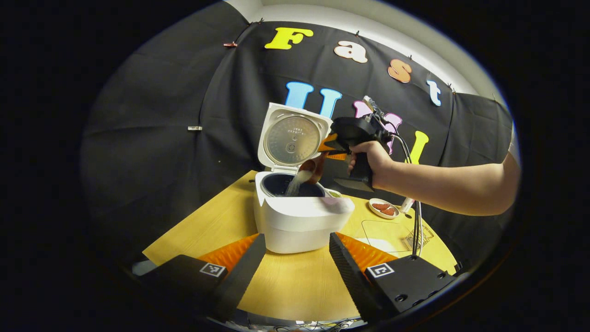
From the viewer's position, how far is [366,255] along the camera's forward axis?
89 millimetres

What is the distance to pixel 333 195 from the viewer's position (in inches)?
30.87

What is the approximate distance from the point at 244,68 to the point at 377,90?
849mm

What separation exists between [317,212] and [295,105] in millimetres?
728

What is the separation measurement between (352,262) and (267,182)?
413 mm

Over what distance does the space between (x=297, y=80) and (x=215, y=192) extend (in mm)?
986

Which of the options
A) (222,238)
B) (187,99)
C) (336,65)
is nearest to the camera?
(222,238)

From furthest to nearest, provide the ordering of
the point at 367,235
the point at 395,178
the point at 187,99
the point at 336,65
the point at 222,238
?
the point at 336,65, the point at 187,99, the point at 367,235, the point at 222,238, the point at 395,178

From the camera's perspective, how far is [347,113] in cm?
77.9

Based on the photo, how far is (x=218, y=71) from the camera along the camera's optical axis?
627 mm

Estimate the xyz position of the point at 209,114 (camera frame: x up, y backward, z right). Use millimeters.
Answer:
(387, -730, -535)

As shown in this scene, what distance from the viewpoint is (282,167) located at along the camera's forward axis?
53.9cm

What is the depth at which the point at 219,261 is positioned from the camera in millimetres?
81

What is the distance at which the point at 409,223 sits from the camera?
1.976 ft

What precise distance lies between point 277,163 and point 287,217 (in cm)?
29.2

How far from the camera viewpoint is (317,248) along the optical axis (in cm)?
36.1

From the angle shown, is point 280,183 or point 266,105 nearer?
point 280,183

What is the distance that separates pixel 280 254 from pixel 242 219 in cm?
18.1

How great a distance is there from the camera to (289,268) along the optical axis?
11.28 inches

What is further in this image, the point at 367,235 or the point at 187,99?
the point at 187,99

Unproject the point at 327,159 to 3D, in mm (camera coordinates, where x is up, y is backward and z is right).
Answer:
(71, -874, 186)

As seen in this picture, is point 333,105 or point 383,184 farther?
point 333,105

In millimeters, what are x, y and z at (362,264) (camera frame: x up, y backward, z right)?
(-78, -78, 47)
